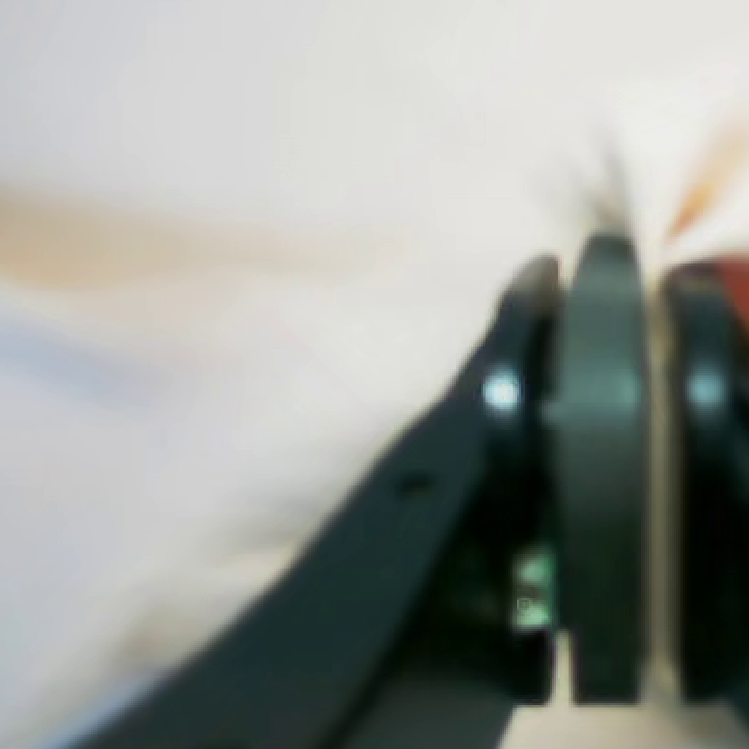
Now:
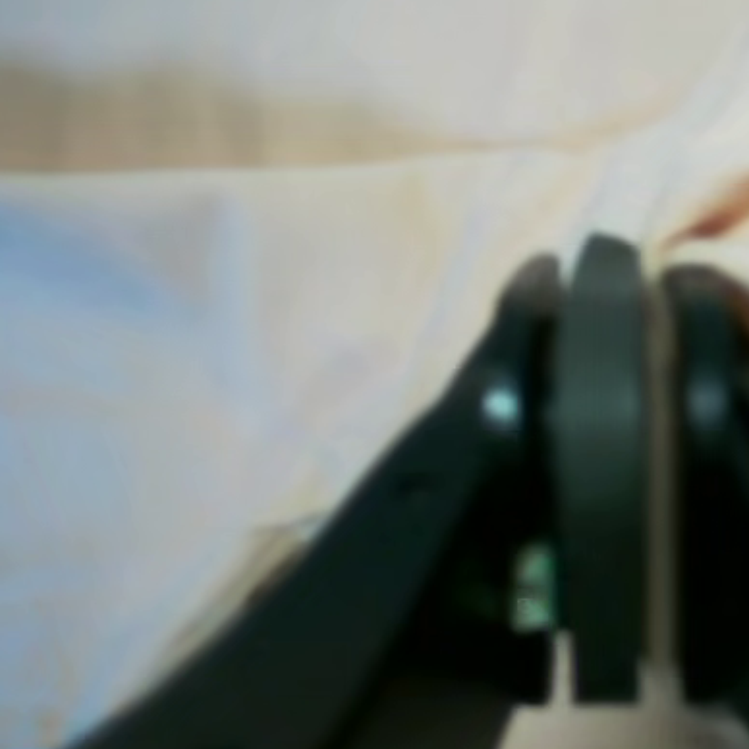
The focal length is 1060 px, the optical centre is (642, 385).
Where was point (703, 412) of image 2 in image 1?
on the gripper
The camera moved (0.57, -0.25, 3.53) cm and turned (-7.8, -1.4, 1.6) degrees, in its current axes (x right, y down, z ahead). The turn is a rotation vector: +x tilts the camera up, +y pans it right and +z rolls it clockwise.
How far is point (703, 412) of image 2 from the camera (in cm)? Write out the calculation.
Match in image 1: it moves with the camera, so can't triangulate
Depth by eye ≈ 9.7 cm
